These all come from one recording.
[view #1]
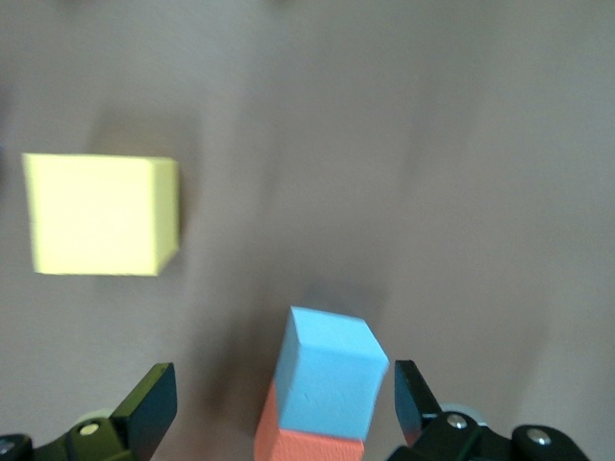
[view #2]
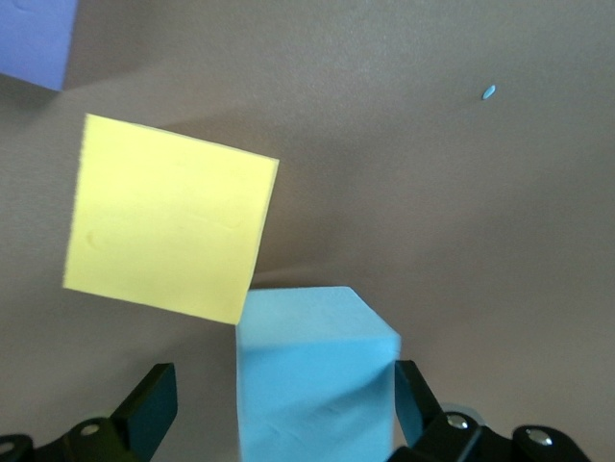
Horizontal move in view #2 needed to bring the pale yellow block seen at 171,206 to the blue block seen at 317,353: right.
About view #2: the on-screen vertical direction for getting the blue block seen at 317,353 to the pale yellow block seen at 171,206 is up
